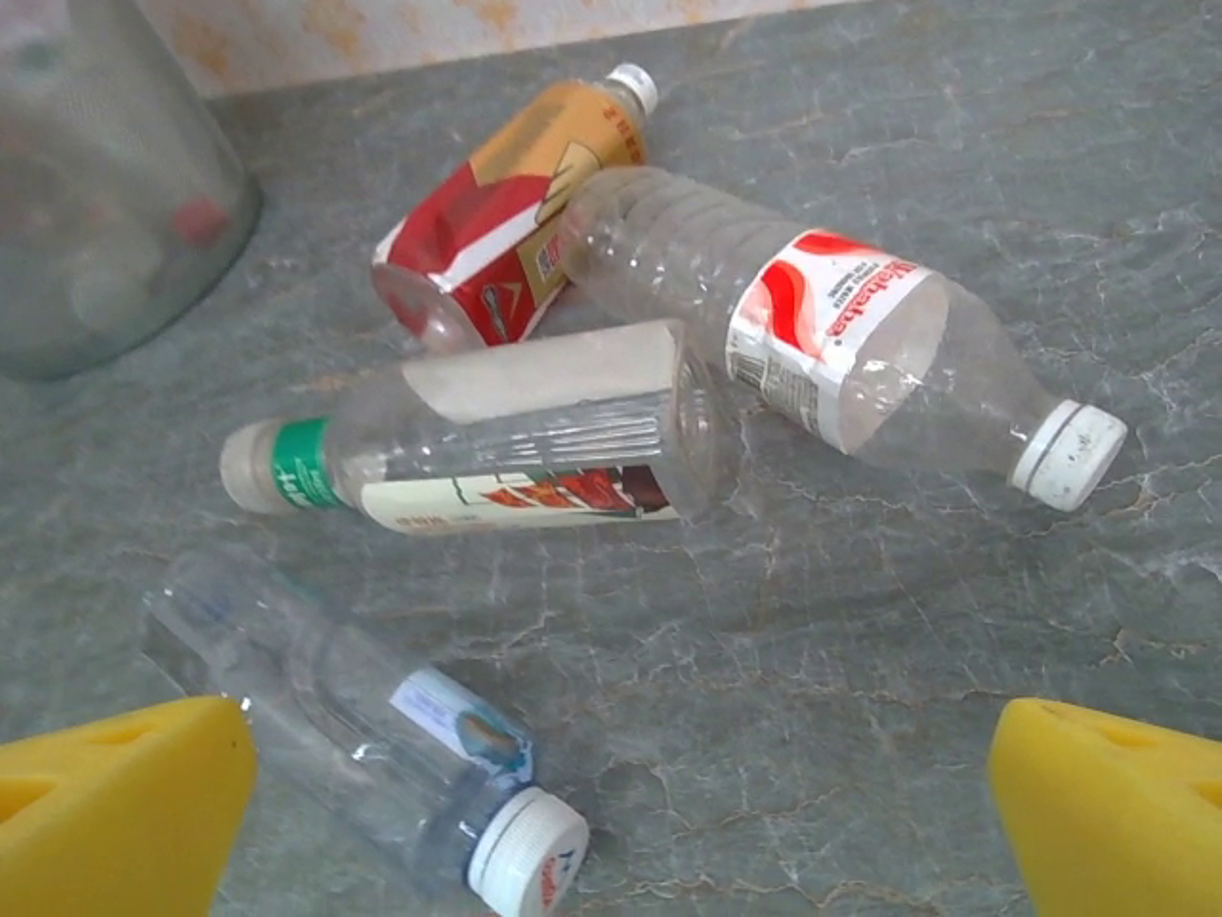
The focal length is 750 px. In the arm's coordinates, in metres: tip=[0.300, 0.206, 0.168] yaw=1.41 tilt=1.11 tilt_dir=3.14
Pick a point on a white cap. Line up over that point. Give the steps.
White cap: at (527, 858)
Going straight down, the gripper lands at: (777, 879)
Error right in the picture ≈ -0.058 m
Error up in the picture ≈ 0.002 m
Picture right, in the arm's axes = (cos(yaw), sin(yaw)) = (cos(1.41), sin(1.41)) = (0.160, 0.987)
Picture up, in the arm's axes = (-sin(yaw), cos(yaw)) = (-0.987, 0.160)
Move = error right × picture right + error up × picture up = -0.058 × (0.160, 0.987) + 0.002 × (-0.987, 0.160) = (-0.011, -0.057) m
Target = tip + move = (0.300, 0.206) + (-0.011, -0.057) = (0.289, 0.149) m
Distance to move = √((-0.011)² + (-0.057)²) = 0.058 m
Already lined up (within 0.02 m)? 0.058 ≥ 0.02, so no
